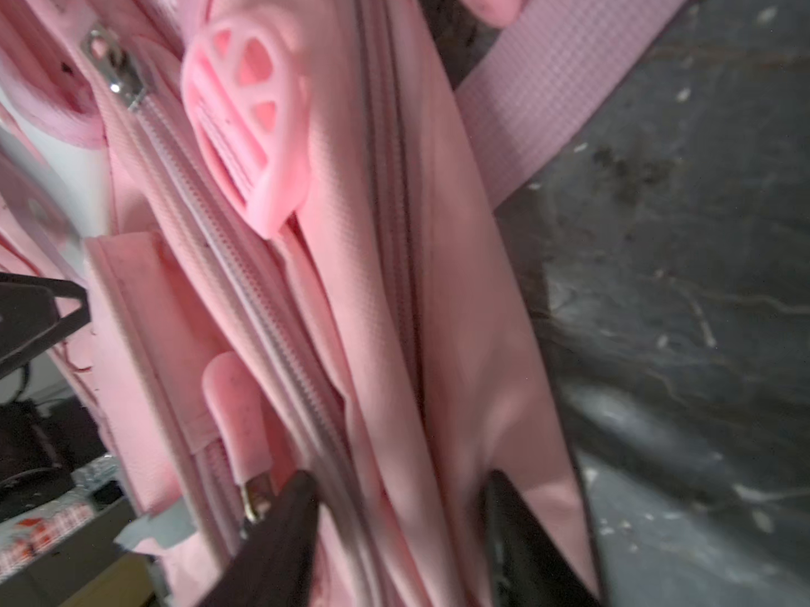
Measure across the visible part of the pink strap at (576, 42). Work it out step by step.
True span: about 2.3 cm
Opposite edges: (526, 1), (621, 79)
Apparent span = sqrt((621 - 526)^2 + (79 - 1)^2) = 123 px
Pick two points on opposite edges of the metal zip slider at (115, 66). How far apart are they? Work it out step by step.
True span: about 1.9 cm
Opposite edges: (88, 30), (141, 100)
Apparent span = sqrt((141 - 88)^2 + (100 - 30)^2) = 88 px
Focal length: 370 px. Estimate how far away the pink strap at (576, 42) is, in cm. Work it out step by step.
Distance = focal length * true span / apparent span = 370 * 2.3 / 123 = 6.9 cm
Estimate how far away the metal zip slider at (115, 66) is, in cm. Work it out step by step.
Distance = focal length * true span / apparent span = 370 * 1.9 / 88 = 8.0 cm
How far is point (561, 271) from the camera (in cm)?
8.5
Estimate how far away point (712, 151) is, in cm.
6.3
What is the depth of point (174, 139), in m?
0.081
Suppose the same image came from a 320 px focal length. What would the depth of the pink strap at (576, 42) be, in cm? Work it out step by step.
Distance = focal length * true span / apparent span = 320 * 2.3 / 123 = 6.0 cm
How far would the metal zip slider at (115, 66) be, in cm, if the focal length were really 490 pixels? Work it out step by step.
Distance = focal length * true span / apparent span = 490 * 1.9 / 88 = 10.6 cm
